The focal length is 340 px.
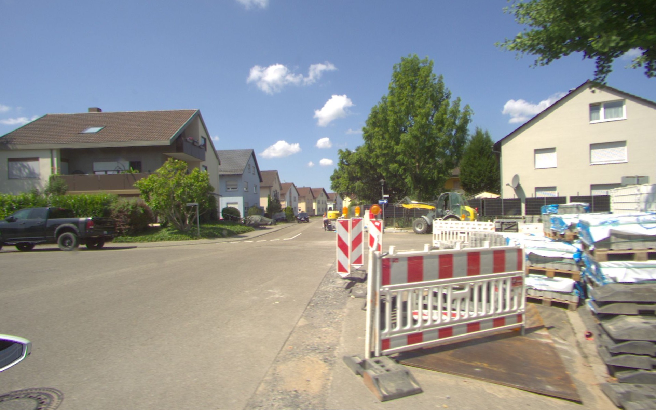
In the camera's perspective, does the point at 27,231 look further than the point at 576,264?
Yes

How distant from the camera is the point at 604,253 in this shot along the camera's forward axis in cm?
385

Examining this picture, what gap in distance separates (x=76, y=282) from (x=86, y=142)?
22967 millimetres

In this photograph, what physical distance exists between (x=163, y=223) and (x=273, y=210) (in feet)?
102

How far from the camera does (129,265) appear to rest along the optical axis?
9.76 m

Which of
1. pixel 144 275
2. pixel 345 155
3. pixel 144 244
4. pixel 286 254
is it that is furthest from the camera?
pixel 345 155

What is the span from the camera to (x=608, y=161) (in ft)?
76.0

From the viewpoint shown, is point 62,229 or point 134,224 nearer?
point 62,229

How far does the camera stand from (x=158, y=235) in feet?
65.4

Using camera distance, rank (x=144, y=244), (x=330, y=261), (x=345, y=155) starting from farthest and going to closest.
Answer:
1. (x=345, y=155)
2. (x=144, y=244)
3. (x=330, y=261)

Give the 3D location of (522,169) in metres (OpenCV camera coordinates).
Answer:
(14.72, -3.03, 25.48)

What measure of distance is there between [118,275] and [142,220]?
1485 cm

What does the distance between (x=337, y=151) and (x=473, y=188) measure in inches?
630

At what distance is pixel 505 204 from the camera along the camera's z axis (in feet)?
74.7

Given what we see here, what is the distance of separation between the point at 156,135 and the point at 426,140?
2114 cm

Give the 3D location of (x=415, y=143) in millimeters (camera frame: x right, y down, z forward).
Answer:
(7161, -5379, 27656)

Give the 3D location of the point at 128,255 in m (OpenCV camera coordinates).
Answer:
(-7.37, 1.55, 12.38)

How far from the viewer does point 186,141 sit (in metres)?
27.0

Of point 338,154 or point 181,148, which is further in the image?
point 338,154

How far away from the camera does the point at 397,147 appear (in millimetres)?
27869

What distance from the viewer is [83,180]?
2487 cm

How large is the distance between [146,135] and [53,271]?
1970cm

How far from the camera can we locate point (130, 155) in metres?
26.7
